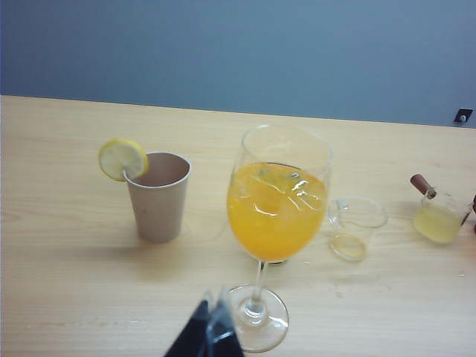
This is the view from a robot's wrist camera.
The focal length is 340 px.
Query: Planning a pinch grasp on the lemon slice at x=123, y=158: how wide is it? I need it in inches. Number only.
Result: 2.1
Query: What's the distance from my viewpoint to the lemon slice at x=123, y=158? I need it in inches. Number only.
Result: 14.8
